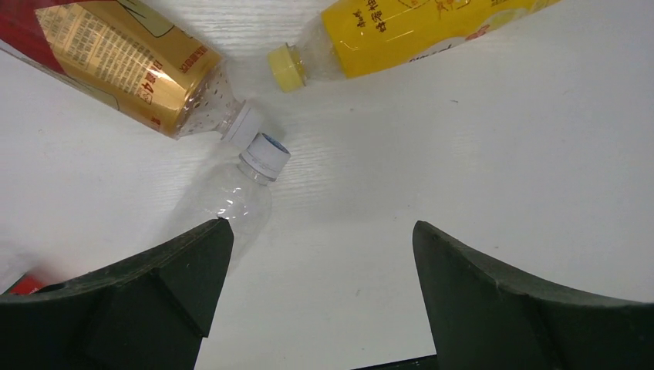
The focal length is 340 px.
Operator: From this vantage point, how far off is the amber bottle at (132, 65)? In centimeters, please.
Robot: 18.2cm
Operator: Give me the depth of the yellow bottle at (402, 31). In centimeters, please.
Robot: 20.7cm
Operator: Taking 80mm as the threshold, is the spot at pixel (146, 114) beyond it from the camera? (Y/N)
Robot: Y
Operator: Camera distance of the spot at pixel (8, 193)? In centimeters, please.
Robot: 25.7cm
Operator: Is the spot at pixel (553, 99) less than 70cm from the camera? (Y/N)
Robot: Y
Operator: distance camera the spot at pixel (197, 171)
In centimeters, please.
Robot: 27.5cm
